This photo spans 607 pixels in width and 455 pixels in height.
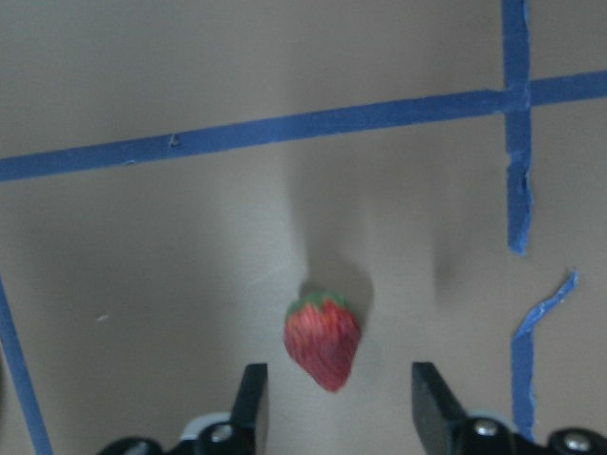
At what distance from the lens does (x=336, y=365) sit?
0.619ft

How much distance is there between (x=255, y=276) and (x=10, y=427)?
15.4 centimetres

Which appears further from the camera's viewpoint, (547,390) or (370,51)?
(547,390)

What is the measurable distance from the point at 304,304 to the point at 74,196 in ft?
0.364

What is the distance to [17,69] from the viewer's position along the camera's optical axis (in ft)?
0.602

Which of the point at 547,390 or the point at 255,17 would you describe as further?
the point at 547,390

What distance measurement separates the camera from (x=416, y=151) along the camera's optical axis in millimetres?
177

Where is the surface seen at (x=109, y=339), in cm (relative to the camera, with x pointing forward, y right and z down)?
(20.8, -9.1, 5.2)

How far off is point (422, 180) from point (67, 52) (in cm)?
15.4

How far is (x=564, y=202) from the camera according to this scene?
17.7 centimetres

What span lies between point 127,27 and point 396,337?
0.561 ft

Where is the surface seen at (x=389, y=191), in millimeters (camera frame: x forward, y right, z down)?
(182, 35, -15)

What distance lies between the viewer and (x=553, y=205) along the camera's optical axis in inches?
7.01

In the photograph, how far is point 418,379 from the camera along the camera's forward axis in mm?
145

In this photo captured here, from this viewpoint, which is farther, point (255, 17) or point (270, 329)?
point (270, 329)

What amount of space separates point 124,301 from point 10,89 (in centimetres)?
10.2

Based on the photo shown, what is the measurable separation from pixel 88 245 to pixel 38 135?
0.167 feet

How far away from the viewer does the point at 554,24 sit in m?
0.163

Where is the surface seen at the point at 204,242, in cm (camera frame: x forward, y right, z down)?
(19.3, -4.3, 0.7)

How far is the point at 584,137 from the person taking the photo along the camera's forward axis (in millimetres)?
171

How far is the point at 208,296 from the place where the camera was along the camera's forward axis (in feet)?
0.652
